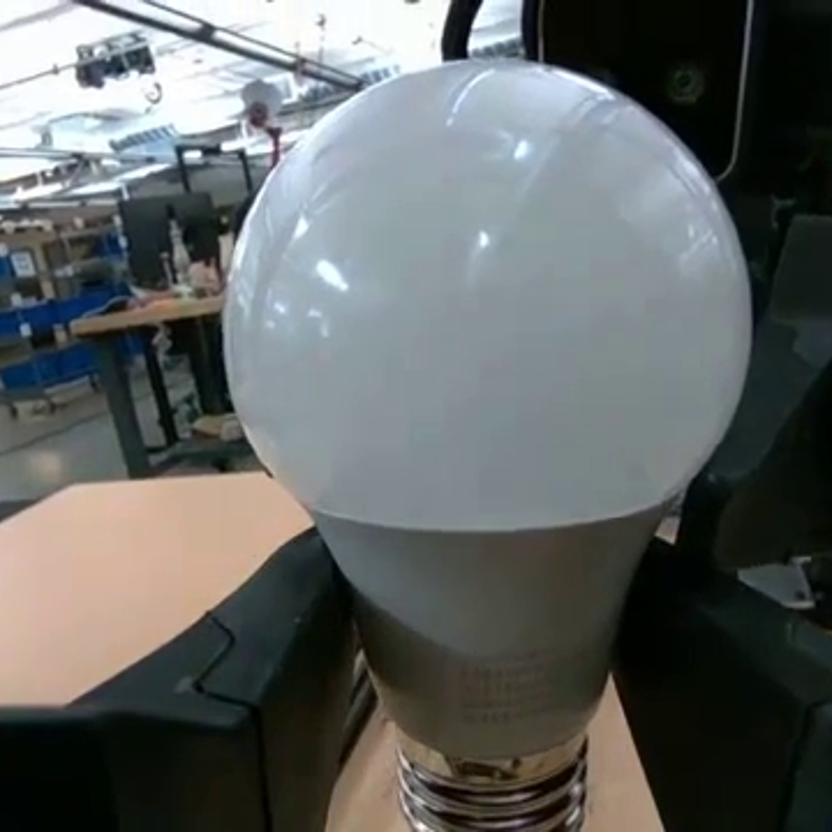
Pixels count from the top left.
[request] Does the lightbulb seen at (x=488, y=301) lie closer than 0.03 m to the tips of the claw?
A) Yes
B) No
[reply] B
